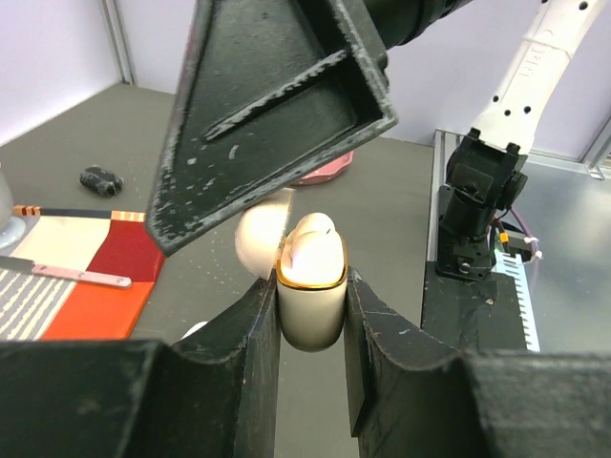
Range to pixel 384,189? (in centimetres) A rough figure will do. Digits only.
61
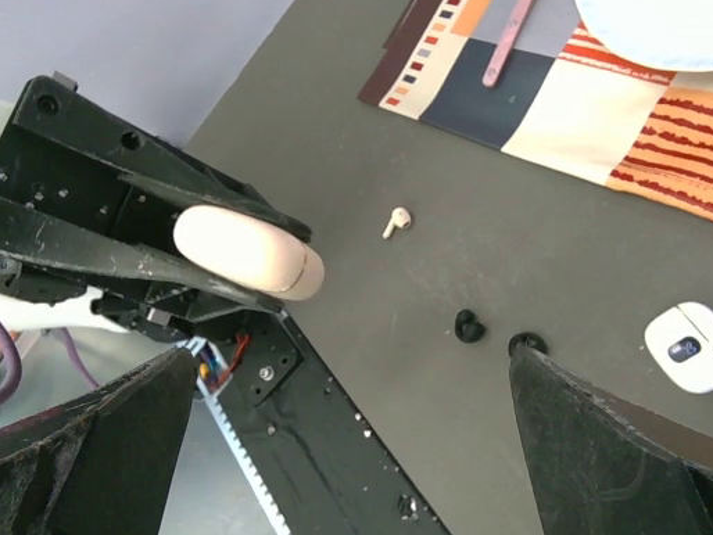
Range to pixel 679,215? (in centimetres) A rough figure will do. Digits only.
37
